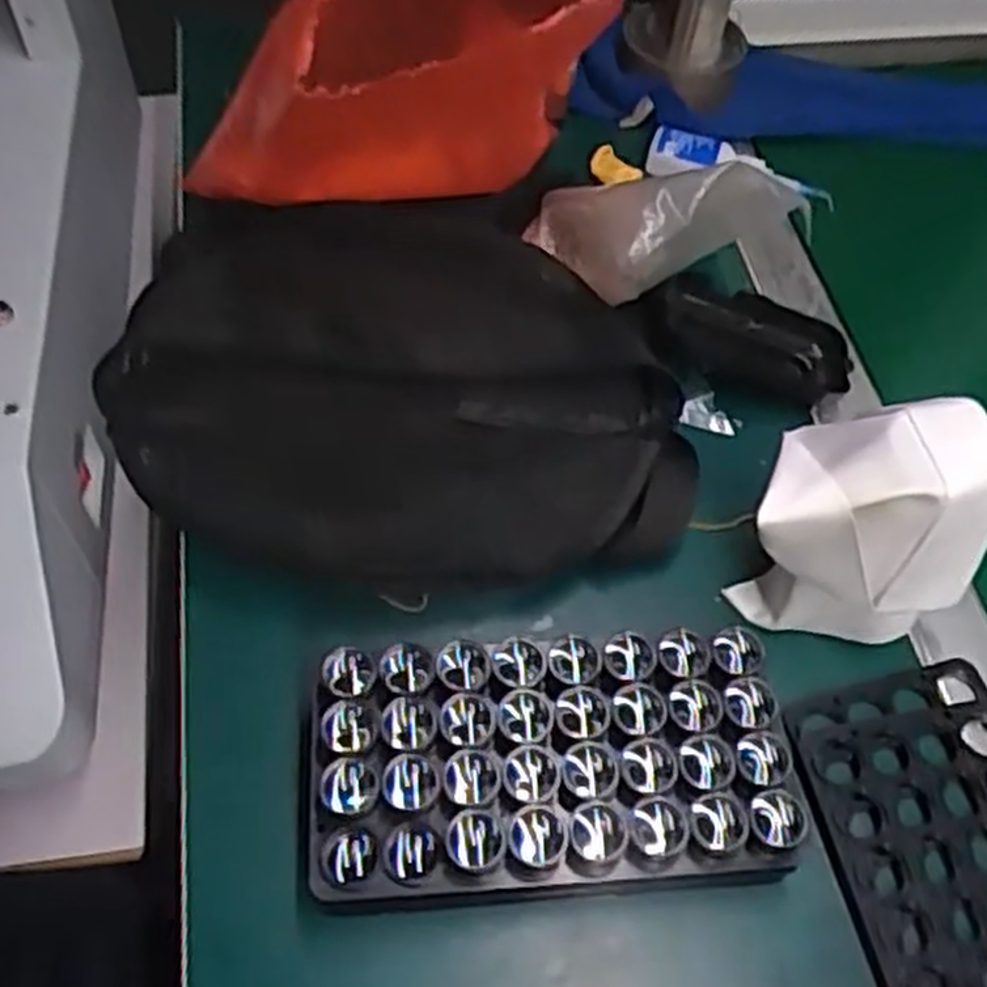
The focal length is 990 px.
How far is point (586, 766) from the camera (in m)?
0.384
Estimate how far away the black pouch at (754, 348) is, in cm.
56.3
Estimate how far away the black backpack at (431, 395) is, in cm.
52.2
